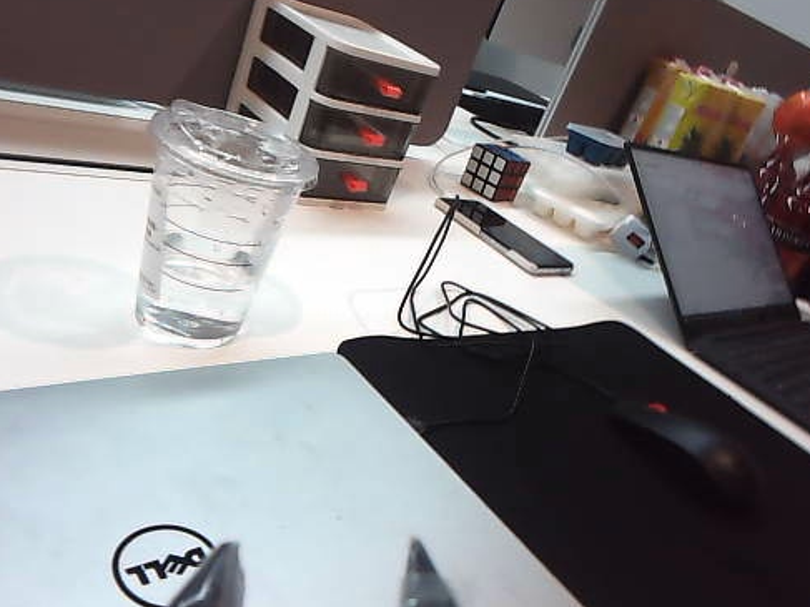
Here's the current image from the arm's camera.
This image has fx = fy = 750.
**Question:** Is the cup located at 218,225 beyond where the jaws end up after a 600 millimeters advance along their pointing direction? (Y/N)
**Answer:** N

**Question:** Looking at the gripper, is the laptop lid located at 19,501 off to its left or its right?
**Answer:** Left, as far as I can tell.

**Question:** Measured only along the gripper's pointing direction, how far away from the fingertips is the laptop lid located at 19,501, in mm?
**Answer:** Approximately 139 millimeters.

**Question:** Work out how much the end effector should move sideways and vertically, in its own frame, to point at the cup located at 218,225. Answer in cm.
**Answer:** Move the gripper 9.0 centimeters to the left and 9.7 centimeters down.

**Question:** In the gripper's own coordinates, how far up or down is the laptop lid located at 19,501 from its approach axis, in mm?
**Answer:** Shift 133 millimeters down.

